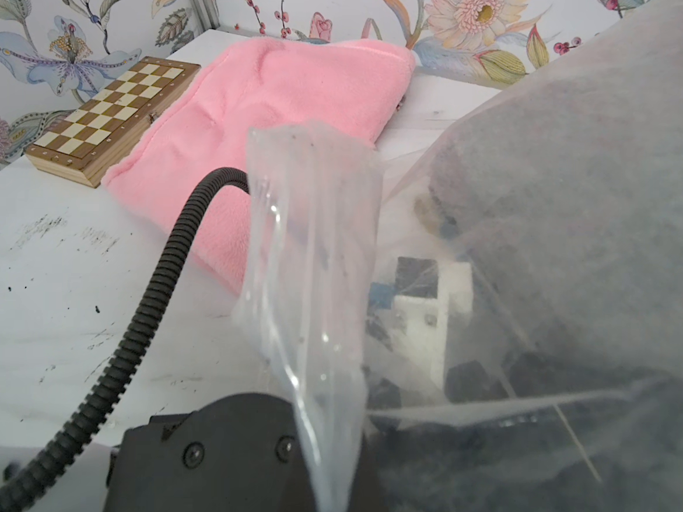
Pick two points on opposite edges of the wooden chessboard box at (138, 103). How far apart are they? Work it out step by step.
Real size ≈ 24.3 cm
Endpoints: (53, 173), (188, 63)
Size in the image = √((188 - 53)² + (173 - 63)²) = 174 px
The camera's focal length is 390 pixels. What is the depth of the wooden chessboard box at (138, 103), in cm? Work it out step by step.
Distance = focal length · real size / size in the image = 390 · 24.3 / 174 = 54.5 cm
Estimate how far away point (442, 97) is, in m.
0.527
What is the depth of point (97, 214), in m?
0.470
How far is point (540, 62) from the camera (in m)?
0.523
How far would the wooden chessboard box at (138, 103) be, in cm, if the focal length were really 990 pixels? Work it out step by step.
Distance = focal length · real size / size in the image = 990 · 24.3 / 174 = 138.3 cm
